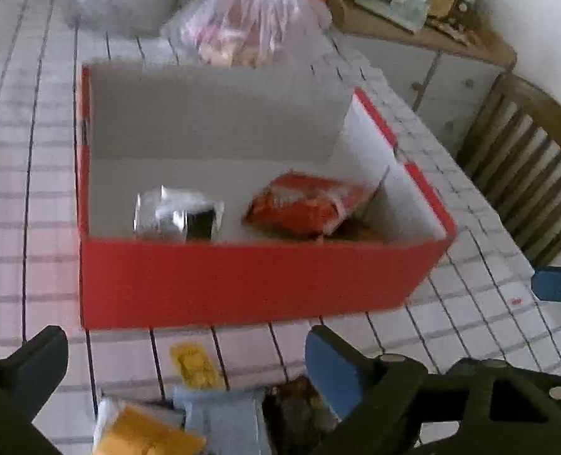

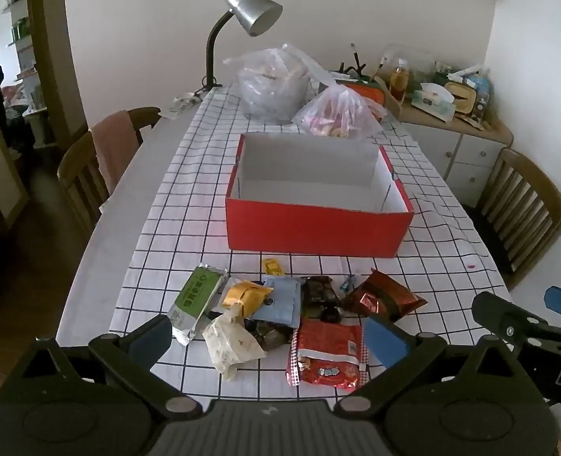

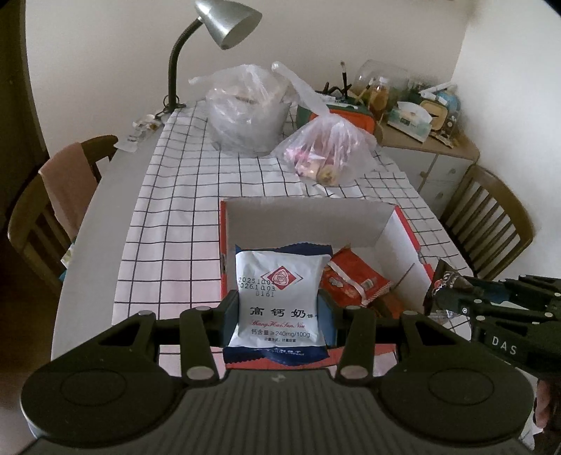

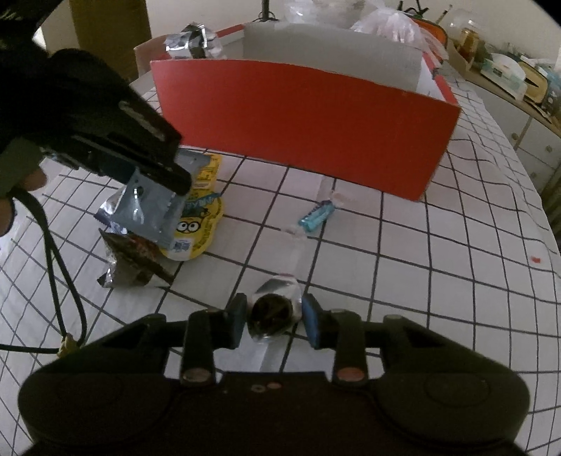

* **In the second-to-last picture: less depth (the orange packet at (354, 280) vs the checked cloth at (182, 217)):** The orange packet.
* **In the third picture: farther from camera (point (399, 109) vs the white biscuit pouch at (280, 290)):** Point (399, 109).
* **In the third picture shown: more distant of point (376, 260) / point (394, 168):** Point (394, 168).
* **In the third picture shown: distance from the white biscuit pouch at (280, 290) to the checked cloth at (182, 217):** 361 millimeters.
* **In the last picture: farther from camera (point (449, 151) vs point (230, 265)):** Point (449, 151).
